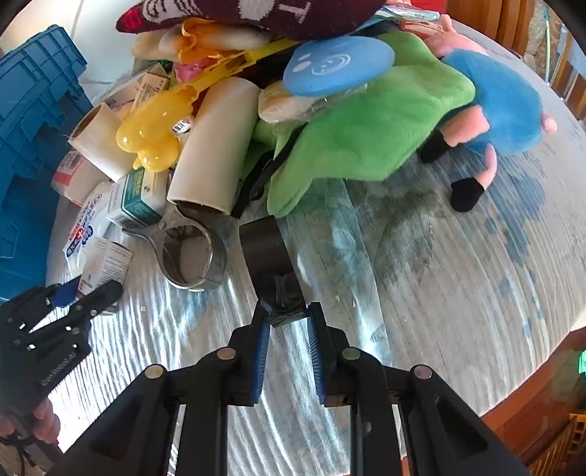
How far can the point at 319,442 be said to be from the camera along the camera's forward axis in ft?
0.336

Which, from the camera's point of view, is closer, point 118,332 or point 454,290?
point 454,290

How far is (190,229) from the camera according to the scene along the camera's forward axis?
162 mm

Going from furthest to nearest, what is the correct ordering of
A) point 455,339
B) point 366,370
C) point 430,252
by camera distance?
point 430,252 → point 455,339 → point 366,370

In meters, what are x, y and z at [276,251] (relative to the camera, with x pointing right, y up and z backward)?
(-0.008, -0.007, -0.119)

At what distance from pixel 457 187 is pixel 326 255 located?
0.363 feet

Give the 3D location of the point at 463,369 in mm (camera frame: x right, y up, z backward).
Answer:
(109, -81, -104)

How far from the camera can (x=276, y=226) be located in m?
0.123

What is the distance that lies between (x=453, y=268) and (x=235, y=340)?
0.138 metres

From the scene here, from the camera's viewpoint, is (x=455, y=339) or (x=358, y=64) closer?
(x=358, y=64)

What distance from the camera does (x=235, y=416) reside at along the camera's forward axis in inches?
4.57

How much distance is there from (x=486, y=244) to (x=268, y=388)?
0.179 meters

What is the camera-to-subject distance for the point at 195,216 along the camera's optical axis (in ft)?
0.526

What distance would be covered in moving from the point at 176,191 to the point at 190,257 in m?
0.051

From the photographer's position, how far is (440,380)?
58 mm

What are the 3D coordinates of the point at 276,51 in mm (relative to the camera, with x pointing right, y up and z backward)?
(-10, 132, -129)

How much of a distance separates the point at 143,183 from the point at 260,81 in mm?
123

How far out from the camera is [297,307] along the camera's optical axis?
112mm

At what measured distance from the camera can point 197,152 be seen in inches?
5.52

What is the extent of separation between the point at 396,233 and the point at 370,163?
7.2 cm

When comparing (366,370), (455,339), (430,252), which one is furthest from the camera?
(430,252)

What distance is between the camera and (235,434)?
0.363 feet

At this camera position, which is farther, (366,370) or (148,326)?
(148,326)
